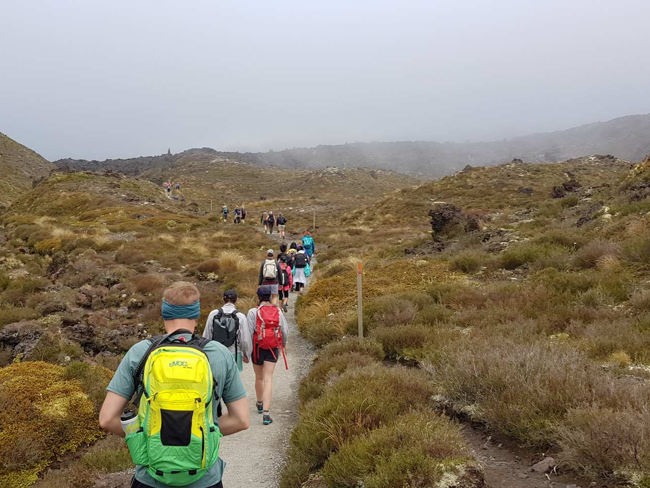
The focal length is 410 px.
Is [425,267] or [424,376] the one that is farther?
[425,267]

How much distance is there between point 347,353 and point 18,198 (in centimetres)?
5261

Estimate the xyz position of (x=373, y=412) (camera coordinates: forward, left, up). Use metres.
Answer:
(4.85, -0.50, -1.91)

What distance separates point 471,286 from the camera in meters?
11.9

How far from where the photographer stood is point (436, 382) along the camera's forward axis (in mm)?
6083

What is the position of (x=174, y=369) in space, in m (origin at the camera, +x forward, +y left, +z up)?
(2.18, 0.84, -0.70)

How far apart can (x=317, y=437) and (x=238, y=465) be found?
1182 millimetres

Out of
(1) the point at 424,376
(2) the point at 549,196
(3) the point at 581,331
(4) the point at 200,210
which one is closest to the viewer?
(1) the point at 424,376

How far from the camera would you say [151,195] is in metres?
46.3

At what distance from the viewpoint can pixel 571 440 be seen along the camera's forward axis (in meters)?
4.01

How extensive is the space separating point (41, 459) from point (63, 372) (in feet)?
6.21

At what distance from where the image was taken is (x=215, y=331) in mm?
5462

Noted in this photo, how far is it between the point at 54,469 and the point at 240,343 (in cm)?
276

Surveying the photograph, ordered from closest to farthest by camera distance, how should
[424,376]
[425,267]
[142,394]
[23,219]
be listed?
[142,394] < [424,376] < [425,267] < [23,219]

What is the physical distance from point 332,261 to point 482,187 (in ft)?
95.0

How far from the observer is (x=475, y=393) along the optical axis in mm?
5454

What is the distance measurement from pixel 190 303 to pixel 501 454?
3.76 meters

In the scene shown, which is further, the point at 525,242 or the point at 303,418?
the point at 525,242

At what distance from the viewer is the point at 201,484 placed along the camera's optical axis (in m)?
2.40

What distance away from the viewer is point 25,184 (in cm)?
6008

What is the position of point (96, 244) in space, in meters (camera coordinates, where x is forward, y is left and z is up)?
(19.61, 11.77, -0.01)

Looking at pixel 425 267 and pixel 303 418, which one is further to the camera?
pixel 425 267

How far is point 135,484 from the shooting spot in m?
2.34
